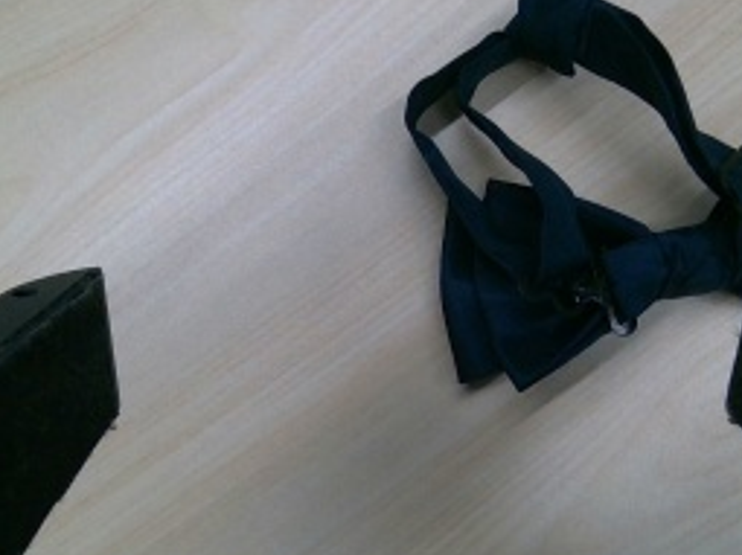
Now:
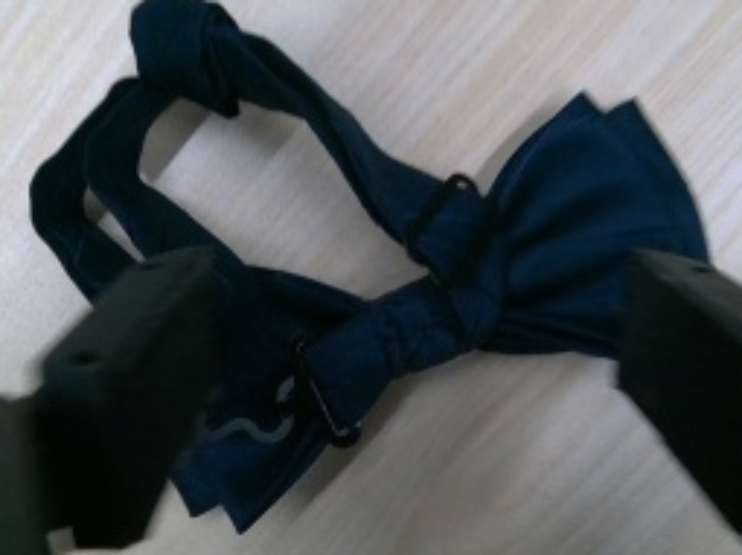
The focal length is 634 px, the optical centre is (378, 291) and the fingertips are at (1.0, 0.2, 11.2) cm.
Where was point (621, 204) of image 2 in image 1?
out of view
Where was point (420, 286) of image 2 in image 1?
[704, 227]
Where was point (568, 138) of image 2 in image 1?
out of view
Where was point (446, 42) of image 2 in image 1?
[726, 61]
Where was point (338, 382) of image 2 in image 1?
[626, 282]
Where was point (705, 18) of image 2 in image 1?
out of view
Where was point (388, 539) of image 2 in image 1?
[613, 441]
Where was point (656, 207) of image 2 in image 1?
out of view
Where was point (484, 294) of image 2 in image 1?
out of view
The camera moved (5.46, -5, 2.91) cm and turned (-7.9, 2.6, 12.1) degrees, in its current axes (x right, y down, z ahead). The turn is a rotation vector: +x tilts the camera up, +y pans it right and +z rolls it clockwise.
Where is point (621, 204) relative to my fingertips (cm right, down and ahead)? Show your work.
In image 1: out of view, so can't triangulate
Estimated depth ≈ 11.6 cm
Right of the camera = (x - centre x) · depth / focal length = (621 - 378) · 11.6 / 634 = 4.4 cm
Down from the camera = (y - centre y) · depth / focal length = (204 - 291) · 11.6 / 634 = -1.6 cm
From the fingertips = (right, down, depth) - fingertips = (4.4, -1.6, 11.6) - (1.0, 0.2, 11.2) = (3.4, -1.8, 0.4) cm
Would the fingertips close on that exact spot? maybe
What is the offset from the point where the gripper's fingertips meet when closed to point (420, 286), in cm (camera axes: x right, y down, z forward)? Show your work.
In image 1: (704, 227)
Lens distortion: small
Corrected for the turn = (704, 227) rotated by (7.9, -2.6, -12.1) degrees = (648, 75)
Disparity in x = 648 - 420 = 228 px
Pixels from centre = 648 - 378 = 270 px
Depth = (focal length · move right - pixels from centre · move ahead) / disparity = (634 · 5.46 - 270 · 2.91) / 228 = (3461.64 - 785.7) / 228 = 2675.94 / 228 = 11.7 cm
Right of the camera = (x - centre x) · depth / focal length = (420 - 378) · 11.7 / 634 = 0.8 cm
Down from the camera = (y - centre y) · depth / focal length = (286 - 291) · 11.7 / 634 = -0.1 cm
From the fingertips = (right, down, depth) - fingertips = (0.8, -0.1, 11.7) - (1.0, 0.2, 11.2) = (-0.2, -0.3, 0.5) cm
Would the fingertips close on that exact spot? maybe
